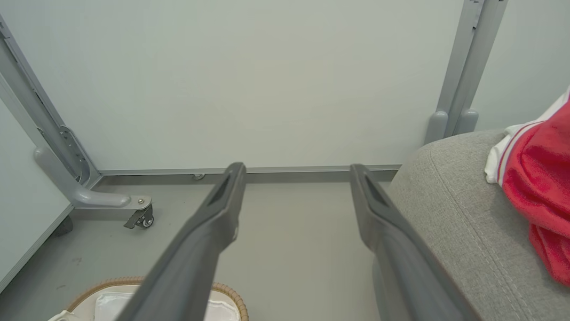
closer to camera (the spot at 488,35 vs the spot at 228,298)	the spot at 228,298
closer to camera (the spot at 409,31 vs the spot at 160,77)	the spot at 409,31
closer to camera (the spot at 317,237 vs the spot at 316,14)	the spot at 316,14
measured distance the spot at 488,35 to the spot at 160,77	28.2 inches
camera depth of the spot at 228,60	22.3 inches
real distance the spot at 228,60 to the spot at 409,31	15.1 inches
